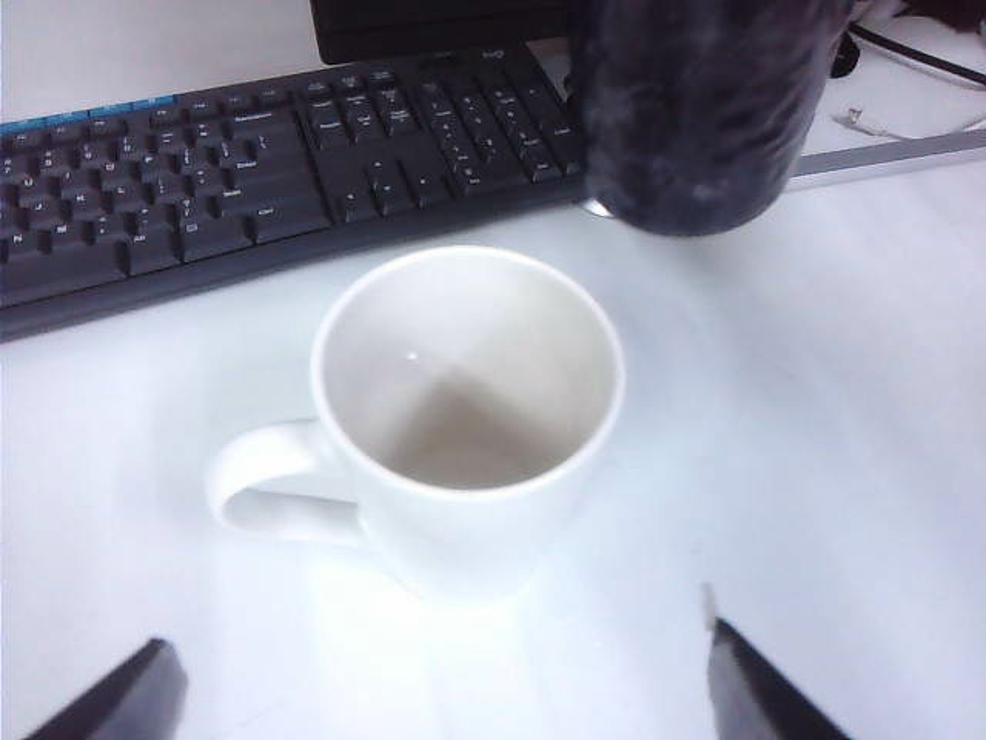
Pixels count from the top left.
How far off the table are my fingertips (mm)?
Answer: 179 millimetres
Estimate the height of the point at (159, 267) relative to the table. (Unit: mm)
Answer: 21 millimetres
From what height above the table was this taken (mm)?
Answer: 279 millimetres
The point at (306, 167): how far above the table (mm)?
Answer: 23 millimetres
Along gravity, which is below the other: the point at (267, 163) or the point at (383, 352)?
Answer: The point at (267, 163)
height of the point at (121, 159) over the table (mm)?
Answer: 22 millimetres
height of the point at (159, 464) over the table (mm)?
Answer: 0 millimetres
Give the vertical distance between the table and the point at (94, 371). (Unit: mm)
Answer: 0 millimetres
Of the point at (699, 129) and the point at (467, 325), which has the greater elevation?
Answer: The point at (699, 129)
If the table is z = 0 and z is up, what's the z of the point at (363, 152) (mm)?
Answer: 24 millimetres
